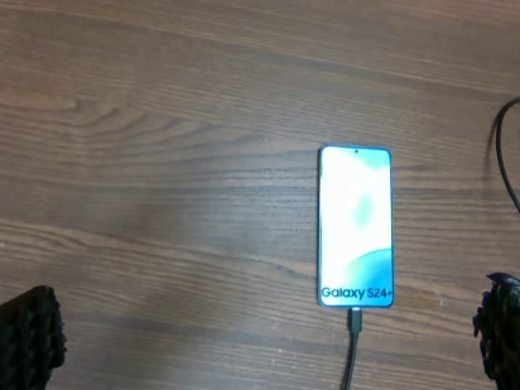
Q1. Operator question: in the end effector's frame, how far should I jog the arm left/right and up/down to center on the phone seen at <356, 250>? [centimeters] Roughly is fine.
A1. 10 right, 18 down

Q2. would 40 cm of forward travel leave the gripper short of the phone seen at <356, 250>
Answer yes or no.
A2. No.

